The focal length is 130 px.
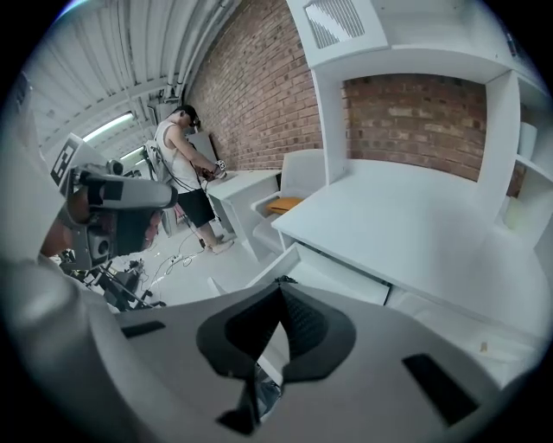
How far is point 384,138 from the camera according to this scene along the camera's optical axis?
0.475m

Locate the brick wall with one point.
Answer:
[260, 96]

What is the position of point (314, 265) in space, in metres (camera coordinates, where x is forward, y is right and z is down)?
(0.457, 0.126, 0.151)

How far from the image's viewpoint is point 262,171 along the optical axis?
1.227 m

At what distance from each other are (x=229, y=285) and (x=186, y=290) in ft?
1.759

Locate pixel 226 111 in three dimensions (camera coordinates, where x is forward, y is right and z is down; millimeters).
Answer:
(1167, -621, -1305)

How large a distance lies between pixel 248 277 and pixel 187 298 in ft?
2.304

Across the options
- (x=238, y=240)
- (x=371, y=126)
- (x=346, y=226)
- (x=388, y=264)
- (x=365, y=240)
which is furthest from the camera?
(x=238, y=240)

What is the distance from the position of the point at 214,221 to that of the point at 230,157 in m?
1.115

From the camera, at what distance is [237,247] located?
1.538 m

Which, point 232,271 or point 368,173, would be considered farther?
point 232,271

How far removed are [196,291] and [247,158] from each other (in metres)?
1.559

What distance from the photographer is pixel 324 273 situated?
0.437 metres

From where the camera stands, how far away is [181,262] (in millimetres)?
1484

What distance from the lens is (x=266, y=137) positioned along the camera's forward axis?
1.032m

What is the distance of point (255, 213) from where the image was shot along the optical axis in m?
1.058

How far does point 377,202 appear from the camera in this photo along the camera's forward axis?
374mm

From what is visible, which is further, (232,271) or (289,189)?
(232,271)
